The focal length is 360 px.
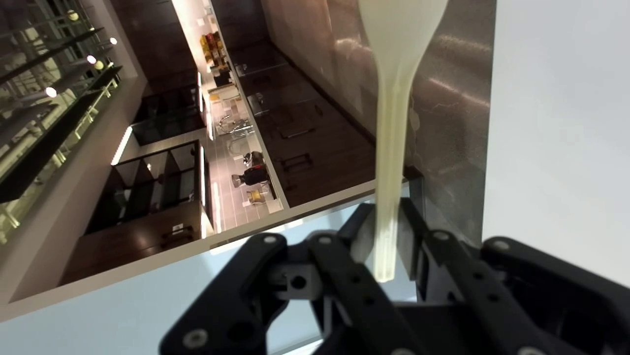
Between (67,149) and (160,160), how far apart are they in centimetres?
97.9

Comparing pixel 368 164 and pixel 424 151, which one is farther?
pixel 368 164

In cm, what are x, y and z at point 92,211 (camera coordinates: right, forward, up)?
(-219.8, 353.1, -31.0)

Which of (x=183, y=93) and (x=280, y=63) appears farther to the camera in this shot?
(x=183, y=93)

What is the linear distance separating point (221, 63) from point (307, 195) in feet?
17.955

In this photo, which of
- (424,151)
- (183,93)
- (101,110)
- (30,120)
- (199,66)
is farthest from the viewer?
(199,66)

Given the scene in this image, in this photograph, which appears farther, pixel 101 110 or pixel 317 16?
pixel 101 110

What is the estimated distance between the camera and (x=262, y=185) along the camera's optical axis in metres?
3.632

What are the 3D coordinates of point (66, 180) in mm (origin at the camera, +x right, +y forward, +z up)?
(-2444, 3518, -6)

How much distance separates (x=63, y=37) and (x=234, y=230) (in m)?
4.932

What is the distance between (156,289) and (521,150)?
2.239 m

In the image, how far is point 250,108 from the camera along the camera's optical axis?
13.157 feet

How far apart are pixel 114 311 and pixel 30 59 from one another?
3.878 meters

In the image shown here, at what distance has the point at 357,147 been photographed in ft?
9.082

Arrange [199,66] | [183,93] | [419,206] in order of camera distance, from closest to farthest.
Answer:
[419,206]
[183,93]
[199,66]

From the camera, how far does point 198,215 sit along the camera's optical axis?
297.2 centimetres

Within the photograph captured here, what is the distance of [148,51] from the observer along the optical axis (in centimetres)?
660.0

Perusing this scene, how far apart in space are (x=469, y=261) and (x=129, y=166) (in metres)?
4.970

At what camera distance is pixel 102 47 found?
20.179 feet

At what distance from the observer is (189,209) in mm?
3072

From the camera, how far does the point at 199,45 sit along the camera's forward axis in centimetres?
680.5

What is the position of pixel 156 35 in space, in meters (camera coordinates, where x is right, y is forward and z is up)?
(-2.894, 6.514, 2.599)

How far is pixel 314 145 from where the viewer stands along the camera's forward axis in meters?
2.921
